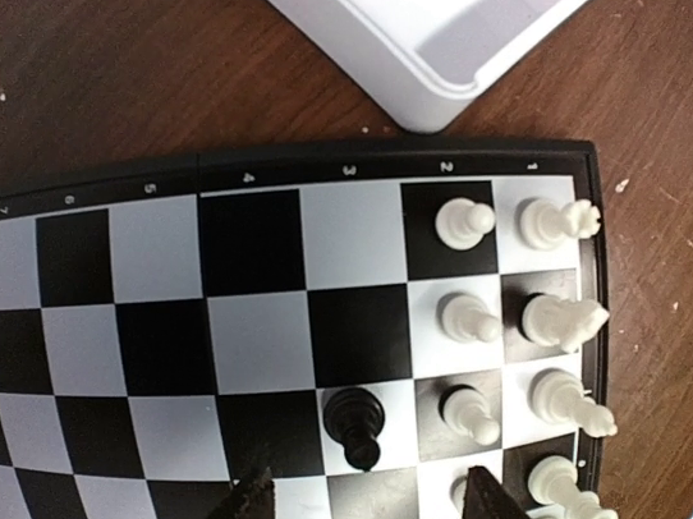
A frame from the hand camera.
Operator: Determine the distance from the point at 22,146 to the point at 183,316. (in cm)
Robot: 10.6 cm
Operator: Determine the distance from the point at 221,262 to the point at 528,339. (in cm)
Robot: 10.5 cm
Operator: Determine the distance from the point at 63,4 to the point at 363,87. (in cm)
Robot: 14.2 cm
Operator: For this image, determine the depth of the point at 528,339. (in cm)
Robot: 13.7 cm
